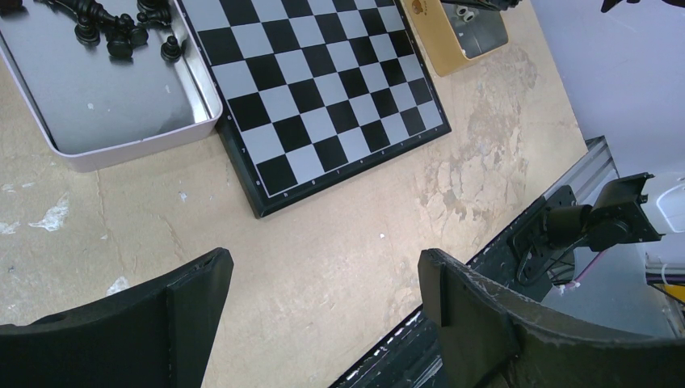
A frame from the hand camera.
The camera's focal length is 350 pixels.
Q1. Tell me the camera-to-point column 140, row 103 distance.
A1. 28.8 cm

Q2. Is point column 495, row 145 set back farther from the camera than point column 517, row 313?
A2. Yes

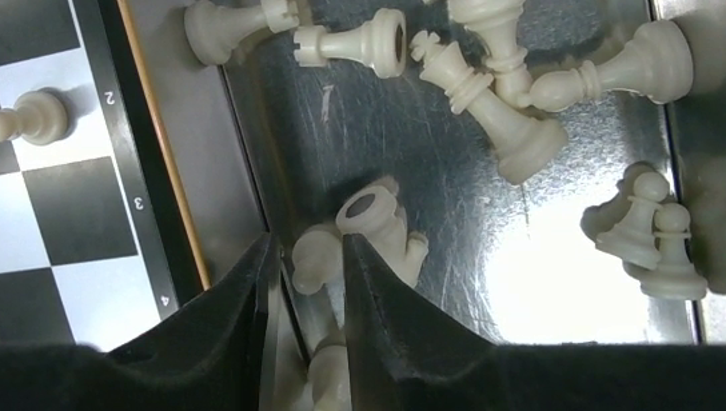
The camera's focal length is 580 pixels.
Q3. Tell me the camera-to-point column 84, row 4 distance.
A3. 15.2 cm

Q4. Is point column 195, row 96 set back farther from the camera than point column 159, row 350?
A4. Yes

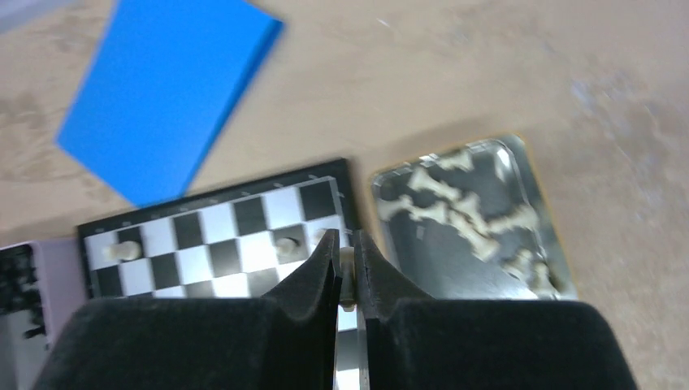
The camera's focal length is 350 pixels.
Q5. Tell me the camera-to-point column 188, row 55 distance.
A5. 33.0 cm

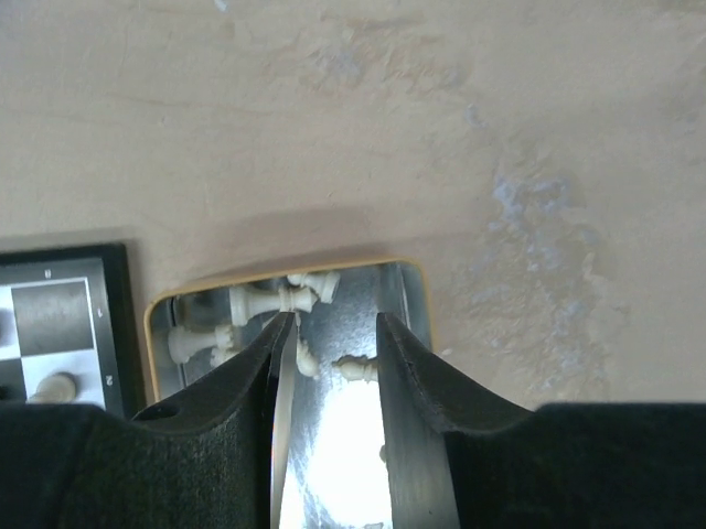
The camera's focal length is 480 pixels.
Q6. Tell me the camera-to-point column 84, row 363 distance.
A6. 21.2 cm

